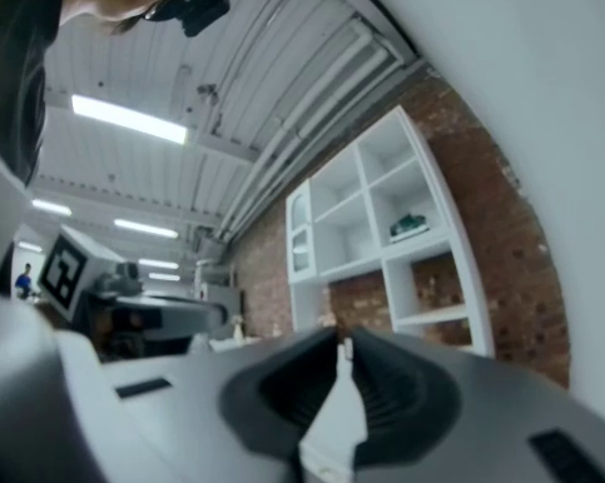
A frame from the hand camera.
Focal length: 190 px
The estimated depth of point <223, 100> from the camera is 61.7 in.
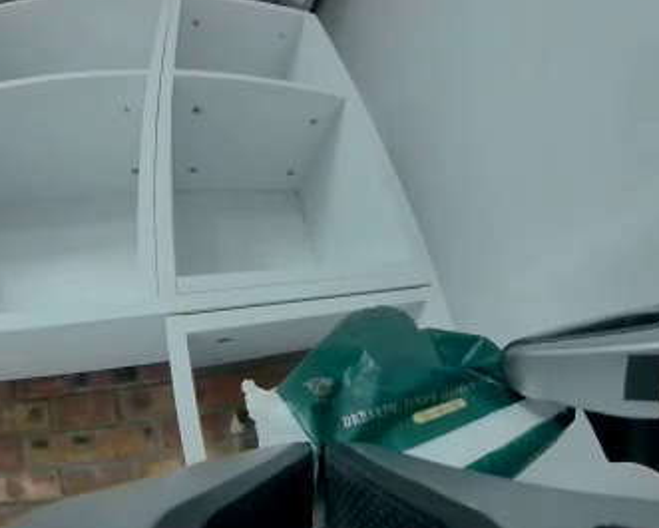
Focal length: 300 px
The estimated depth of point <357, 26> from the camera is 38.1 in.
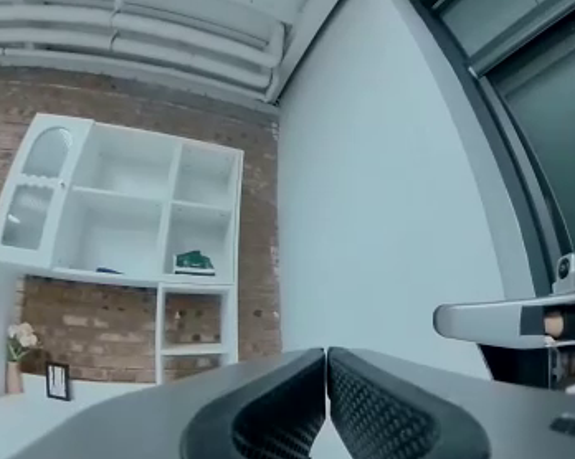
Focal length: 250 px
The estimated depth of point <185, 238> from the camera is 47.4 in.
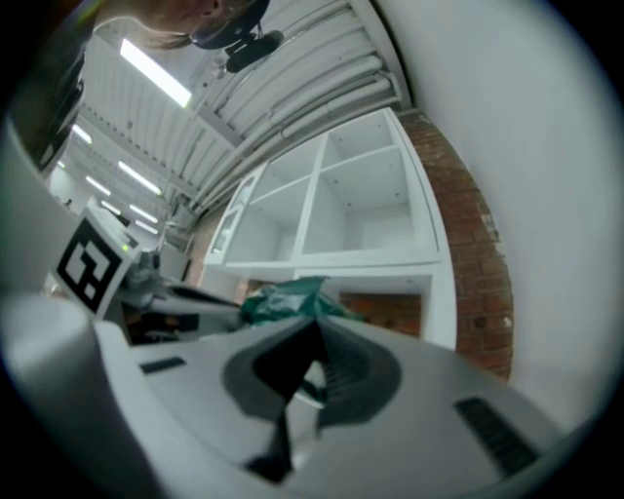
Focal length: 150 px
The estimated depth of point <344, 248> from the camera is 22.2 in.
